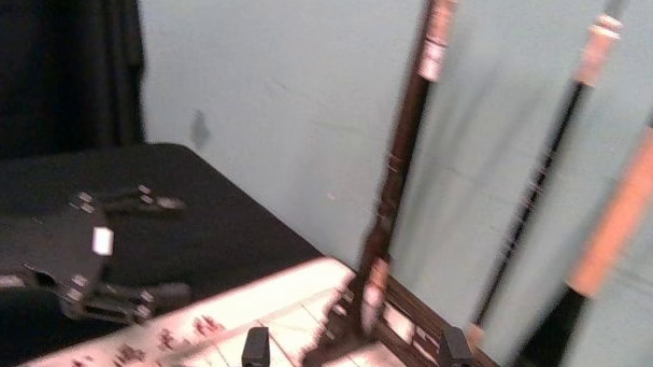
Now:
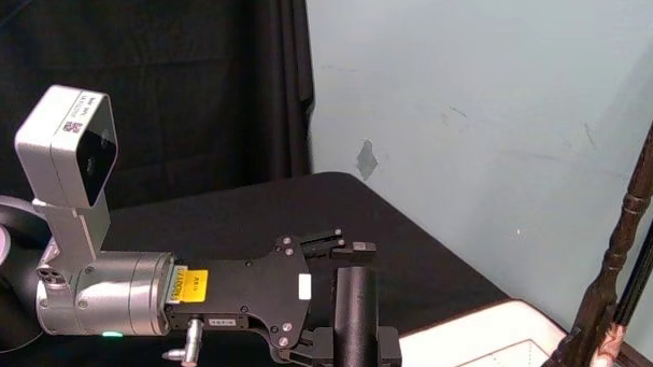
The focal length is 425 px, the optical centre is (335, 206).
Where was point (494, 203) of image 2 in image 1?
[311, 172]
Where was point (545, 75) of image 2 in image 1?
[349, 56]
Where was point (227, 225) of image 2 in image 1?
[34, 195]
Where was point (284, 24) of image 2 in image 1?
out of view
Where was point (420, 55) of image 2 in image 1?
[246, 28]
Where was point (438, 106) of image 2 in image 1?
[263, 78]
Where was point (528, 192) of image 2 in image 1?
[337, 160]
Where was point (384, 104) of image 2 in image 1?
[215, 75]
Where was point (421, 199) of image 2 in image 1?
[250, 169]
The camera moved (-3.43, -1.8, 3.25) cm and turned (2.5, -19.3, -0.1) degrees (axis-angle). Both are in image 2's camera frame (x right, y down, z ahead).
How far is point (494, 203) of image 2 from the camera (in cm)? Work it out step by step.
Match in image 1: (311, 172)
Lens distortion: small
With the camera's turn undone = (311, 172) rotated by (-2.5, 19.3, 0.1) degrees = (457, 190)
Shift in x = 457 - 494 = -37 px
Pixels from centre = 457 - 335 = 122 px
Depth = (focal length · move right - pixels from centre · move ahead) / shift = (425 · (-3.43) - 122 · 3.25) / (-37) = (-1457.75 - 396.5) / (-37) = -1854.25 / (-37) = 50.1 cm
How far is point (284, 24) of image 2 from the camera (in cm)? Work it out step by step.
Match in image 1: out of view, so can't triangulate
Estimated depth ≈ 83.7 cm
